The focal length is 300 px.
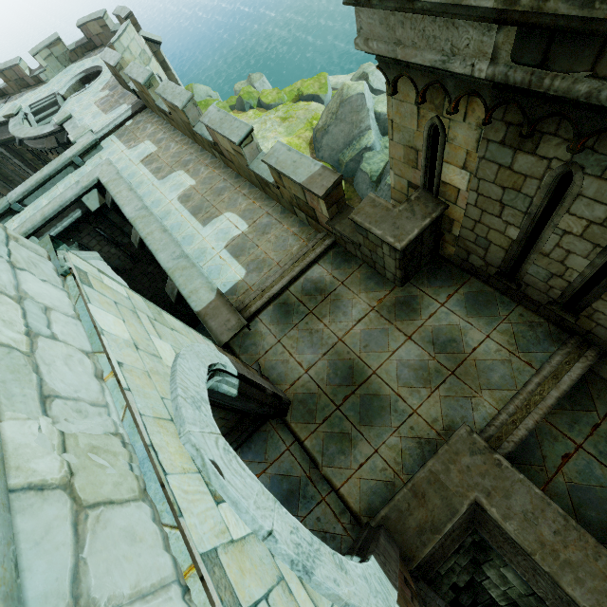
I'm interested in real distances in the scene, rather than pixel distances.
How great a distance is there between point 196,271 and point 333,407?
5059 millimetres

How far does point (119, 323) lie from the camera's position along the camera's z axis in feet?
7.85

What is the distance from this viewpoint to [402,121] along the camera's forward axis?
16.4 ft

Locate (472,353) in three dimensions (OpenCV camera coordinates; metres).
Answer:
(3.18, 0.94, 5.70)

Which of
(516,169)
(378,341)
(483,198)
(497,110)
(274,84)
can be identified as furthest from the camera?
(274,84)

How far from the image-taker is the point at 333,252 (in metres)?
7.66

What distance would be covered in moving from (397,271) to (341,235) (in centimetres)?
170

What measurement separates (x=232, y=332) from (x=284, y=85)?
64887mm

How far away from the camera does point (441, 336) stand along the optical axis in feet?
19.7

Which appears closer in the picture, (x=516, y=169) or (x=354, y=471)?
(x=516, y=169)

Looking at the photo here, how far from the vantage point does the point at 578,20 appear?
246cm

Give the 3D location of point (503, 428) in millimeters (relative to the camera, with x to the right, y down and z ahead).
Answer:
(3312, 2069, 5035)

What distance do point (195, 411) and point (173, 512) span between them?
0.74 metres

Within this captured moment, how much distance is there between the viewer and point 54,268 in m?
2.35

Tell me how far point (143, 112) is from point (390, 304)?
53.3 feet

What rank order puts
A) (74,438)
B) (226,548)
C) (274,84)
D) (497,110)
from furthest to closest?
(274,84), (497,110), (226,548), (74,438)

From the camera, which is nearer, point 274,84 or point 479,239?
point 479,239

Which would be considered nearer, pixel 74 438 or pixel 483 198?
pixel 74 438

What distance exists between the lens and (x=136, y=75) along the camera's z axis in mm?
12664

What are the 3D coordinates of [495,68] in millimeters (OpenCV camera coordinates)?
(2021, -2470, 3193)

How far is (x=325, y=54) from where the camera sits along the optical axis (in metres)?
56.3

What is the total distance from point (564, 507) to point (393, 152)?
20.9 feet

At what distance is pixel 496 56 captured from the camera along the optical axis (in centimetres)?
314
